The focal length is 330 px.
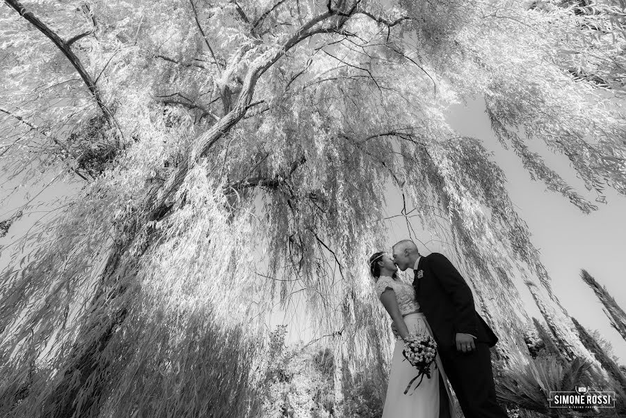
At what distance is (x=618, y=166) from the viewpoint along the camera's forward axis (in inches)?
80.2

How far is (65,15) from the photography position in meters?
2.84

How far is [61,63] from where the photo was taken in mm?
3033

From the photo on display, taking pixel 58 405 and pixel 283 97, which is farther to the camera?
pixel 283 97

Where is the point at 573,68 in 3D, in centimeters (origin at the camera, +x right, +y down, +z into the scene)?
(187, -101, 239)

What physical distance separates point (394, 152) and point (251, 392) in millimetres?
2535

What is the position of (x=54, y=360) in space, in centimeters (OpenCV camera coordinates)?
(-125, 73, 161)

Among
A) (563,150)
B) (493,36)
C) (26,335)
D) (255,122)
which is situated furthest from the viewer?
(255,122)

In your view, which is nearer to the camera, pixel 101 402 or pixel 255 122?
pixel 101 402

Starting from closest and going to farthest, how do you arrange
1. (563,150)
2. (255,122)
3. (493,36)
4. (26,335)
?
(26,335), (563,150), (493,36), (255,122)

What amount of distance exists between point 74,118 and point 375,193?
2.62 meters

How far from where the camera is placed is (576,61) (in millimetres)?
2297

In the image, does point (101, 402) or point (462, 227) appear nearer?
point (101, 402)

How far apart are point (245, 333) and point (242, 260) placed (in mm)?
441

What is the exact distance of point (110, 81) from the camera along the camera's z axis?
106 inches

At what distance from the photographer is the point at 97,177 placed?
222cm

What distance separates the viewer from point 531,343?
670cm

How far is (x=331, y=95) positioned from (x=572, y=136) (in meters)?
2.29

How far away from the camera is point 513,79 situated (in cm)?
277

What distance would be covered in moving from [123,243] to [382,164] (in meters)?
2.42

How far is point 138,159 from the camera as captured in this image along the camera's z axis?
235cm

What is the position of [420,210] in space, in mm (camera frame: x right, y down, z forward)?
(979, 16, 3031)

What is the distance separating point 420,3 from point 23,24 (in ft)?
11.3
